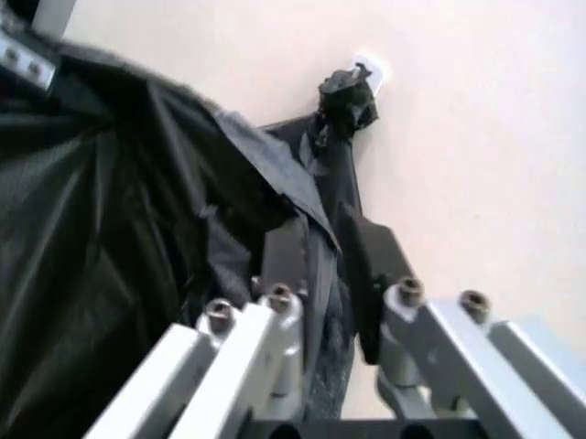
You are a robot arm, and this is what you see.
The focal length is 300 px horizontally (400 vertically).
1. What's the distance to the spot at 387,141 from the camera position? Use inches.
16.0 inches.
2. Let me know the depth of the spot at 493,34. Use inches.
14.4 inches.
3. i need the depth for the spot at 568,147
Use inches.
13.2 inches.
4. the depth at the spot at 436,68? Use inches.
15.3 inches.
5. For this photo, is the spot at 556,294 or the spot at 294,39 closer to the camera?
The spot at 556,294.
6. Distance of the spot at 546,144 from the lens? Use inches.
13.5 inches.
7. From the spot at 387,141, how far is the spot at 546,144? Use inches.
7.0 inches.
